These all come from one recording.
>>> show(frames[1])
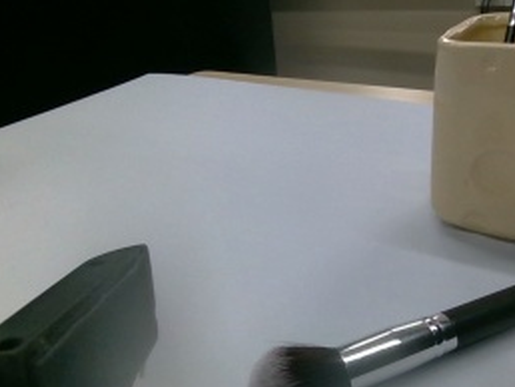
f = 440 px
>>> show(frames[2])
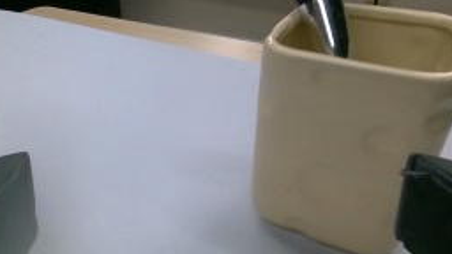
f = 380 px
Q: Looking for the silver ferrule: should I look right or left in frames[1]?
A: right
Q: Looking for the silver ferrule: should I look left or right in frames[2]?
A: right
